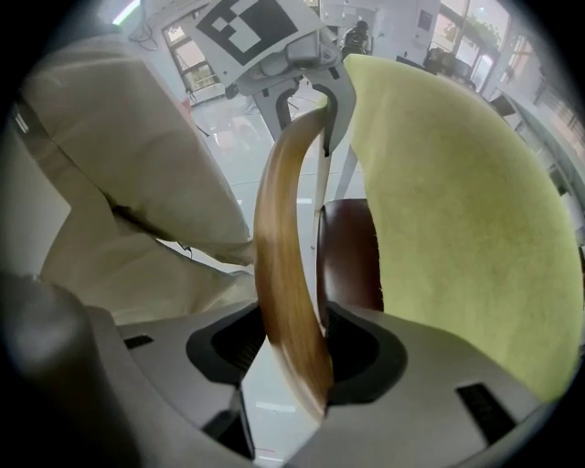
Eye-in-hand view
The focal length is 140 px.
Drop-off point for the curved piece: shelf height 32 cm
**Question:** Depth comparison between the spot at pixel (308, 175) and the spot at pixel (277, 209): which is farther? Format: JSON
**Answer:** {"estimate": "spot at pixel (308, 175)"}

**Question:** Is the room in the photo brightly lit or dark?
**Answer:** Brightly lit

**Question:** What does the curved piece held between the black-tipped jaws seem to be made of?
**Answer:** Wood, by its look

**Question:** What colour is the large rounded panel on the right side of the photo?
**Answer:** The large rounded panel is yellow-green.

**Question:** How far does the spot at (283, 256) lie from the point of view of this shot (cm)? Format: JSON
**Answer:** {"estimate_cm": 8.7}

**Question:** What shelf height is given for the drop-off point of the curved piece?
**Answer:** The shelf height given is 32 cm.

